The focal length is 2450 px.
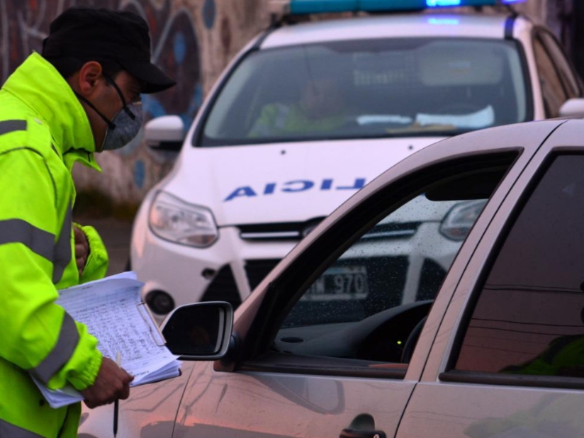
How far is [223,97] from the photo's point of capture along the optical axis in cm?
1316

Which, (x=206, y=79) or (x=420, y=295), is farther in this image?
(x=206, y=79)

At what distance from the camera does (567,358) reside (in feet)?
13.9

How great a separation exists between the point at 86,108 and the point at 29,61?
0.71 ft

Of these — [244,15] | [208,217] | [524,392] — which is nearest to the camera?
[524,392]

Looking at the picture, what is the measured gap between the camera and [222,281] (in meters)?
10.7

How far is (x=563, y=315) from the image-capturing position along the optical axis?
14.2 feet

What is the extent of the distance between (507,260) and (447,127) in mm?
7392

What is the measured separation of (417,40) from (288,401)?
829 centimetres

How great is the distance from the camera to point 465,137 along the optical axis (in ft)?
16.5

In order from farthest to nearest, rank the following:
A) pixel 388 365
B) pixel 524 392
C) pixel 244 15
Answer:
pixel 244 15
pixel 388 365
pixel 524 392

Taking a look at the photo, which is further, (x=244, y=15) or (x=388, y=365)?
(x=244, y=15)

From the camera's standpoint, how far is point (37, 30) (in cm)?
2630

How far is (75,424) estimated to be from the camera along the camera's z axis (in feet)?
18.3

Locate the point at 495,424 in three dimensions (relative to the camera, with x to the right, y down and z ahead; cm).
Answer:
(34, 35, 415)

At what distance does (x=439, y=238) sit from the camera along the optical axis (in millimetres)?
5873

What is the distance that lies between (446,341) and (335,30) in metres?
9.22

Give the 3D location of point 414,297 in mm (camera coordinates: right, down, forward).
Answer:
(298, 190, 5923)

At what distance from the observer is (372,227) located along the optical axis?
5.52m

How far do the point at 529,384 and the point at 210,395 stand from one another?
146 cm

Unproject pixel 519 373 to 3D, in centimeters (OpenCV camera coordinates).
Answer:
(40, 27, 434)

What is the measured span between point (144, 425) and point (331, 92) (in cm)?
702

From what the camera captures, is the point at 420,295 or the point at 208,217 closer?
the point at 420,295
